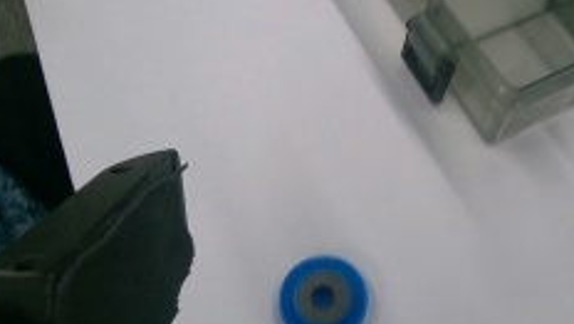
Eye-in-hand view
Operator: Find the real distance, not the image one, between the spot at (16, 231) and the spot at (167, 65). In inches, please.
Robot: 4.0 in or so.
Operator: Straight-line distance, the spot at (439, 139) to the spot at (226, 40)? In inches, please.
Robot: I get 4.0 in.
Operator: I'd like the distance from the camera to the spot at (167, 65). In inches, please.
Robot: Close to 9.2 in.
